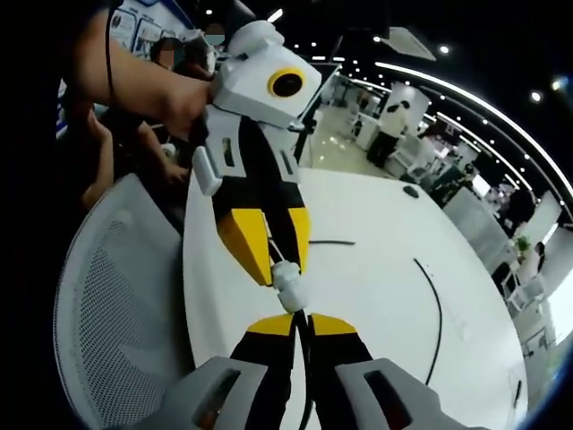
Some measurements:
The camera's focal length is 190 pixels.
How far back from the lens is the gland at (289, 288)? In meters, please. Seen from the camera, the gland at (289, 288) lies at a depth of 0.107 metres.
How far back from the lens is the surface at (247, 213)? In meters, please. Seen from the camera, the surface at (247, 213) lies at a depth of 0.107 metres.
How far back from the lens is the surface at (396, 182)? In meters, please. Seen from the camera, the surface at (396, 182) lies at a depth of 0.890 metres.
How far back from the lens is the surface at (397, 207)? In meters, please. Seen from the camera, the surface at (397, 207) lies at a depth of 0.671 metres.
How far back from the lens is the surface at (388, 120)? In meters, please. Seen from the camera, the surface at (388, 120) lies at a depth of 2.820 metres.
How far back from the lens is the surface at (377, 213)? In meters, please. Seen from the camera, the surface at (377, 213) lies at a depth of 0.583 metres.
